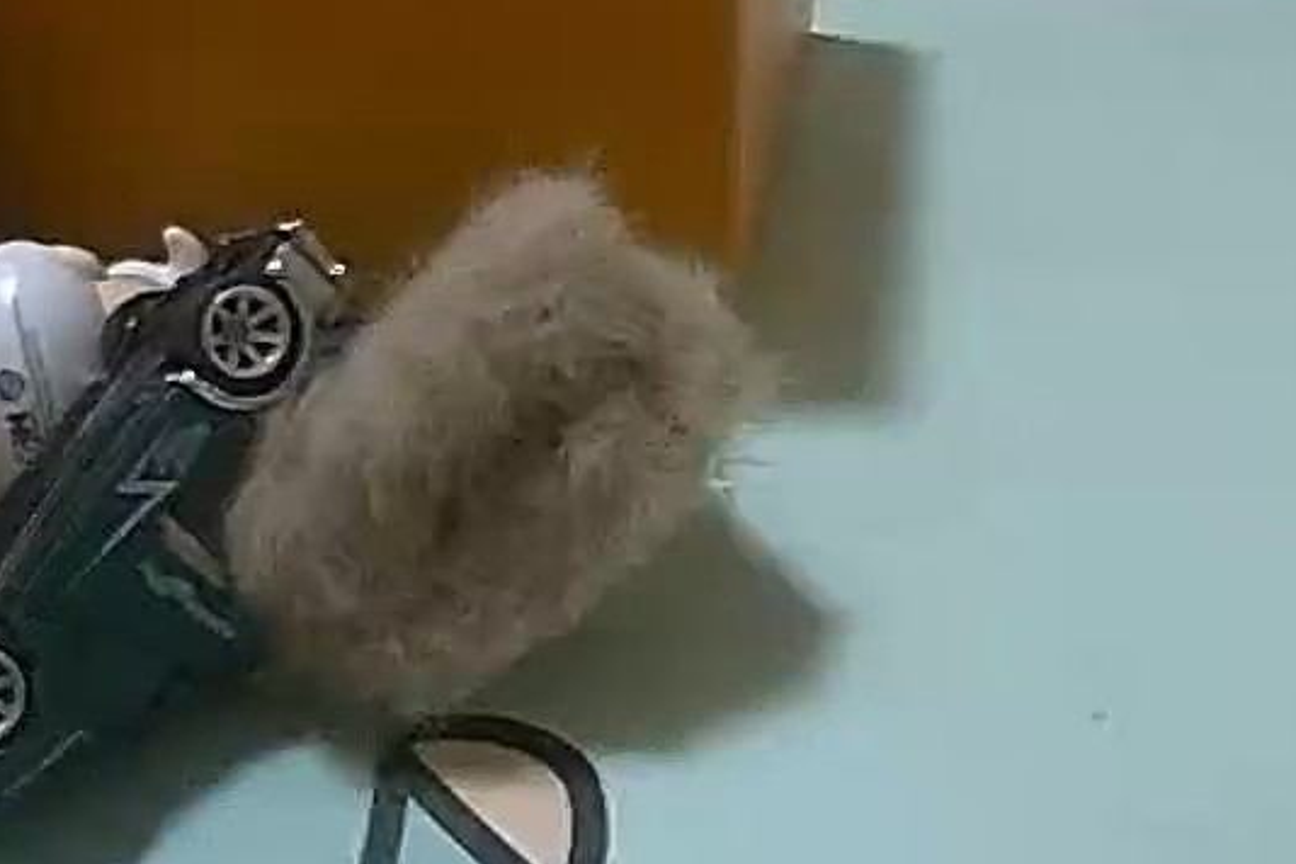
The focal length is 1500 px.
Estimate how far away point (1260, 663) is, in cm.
15.5
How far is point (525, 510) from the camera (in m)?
0.13
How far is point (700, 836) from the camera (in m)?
0.14
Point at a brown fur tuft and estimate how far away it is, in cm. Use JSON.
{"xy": [493, 445], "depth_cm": 13.3}
